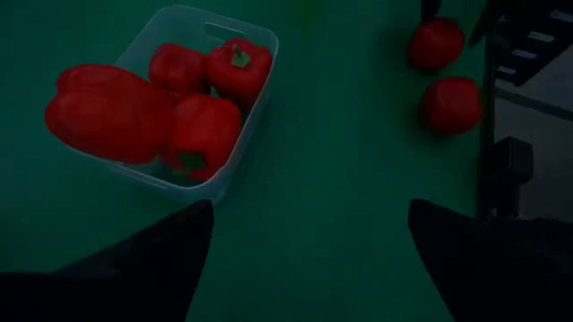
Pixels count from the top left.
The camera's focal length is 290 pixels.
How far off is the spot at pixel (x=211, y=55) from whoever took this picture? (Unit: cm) around 30.4cm
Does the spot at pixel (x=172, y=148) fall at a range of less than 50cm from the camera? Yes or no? yes
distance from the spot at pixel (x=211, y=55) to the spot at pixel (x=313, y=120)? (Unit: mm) around 143mm
